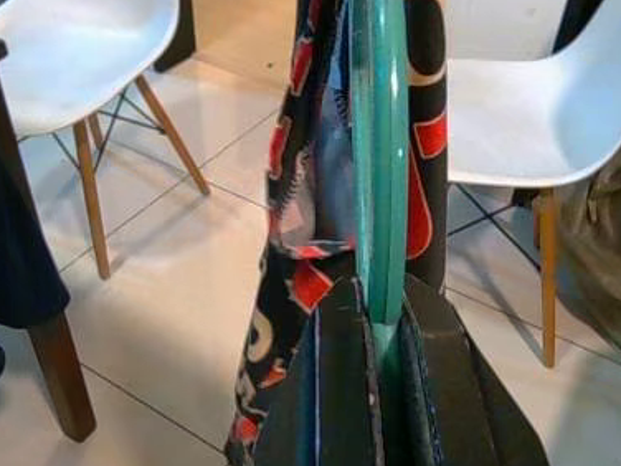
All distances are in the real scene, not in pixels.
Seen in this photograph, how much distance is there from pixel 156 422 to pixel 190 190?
22.55 inches

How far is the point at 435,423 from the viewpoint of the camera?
71 mm

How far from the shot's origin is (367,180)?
9.0 centimetres

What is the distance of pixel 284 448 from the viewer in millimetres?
72

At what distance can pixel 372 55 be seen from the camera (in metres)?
0.08

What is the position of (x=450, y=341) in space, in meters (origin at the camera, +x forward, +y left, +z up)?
(0.081, -0.017, -0.013)

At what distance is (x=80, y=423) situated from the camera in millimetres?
1032

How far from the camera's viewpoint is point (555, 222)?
1059 mm

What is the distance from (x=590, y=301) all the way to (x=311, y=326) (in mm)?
1261

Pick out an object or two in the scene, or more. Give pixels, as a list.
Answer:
- garment (289, 222)
- hanger (375, 73)

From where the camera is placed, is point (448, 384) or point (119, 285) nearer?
point (448, 384)

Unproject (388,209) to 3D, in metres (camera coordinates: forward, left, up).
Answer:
(0.084, -0.010, 0.003)

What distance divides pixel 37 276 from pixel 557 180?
27.24 inches

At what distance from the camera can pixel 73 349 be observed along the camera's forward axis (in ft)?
3.10

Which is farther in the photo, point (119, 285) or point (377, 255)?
point (119, 285)

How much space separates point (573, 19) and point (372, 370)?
1.28m

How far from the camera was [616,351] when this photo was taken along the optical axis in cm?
120.2

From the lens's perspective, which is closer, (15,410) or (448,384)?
(448,384)
